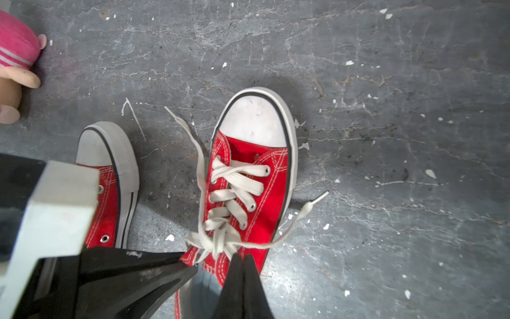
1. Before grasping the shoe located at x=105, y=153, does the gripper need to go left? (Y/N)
Y
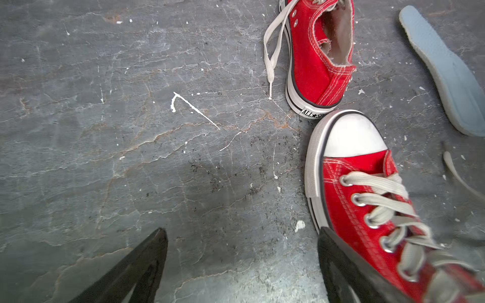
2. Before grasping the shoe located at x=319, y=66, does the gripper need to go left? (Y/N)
N
